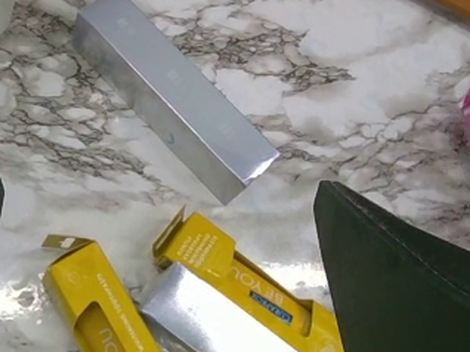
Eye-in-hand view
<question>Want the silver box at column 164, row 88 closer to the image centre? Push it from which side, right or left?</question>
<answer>Left.</answer>
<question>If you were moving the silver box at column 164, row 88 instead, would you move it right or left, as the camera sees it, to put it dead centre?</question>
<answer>Right.</answer>
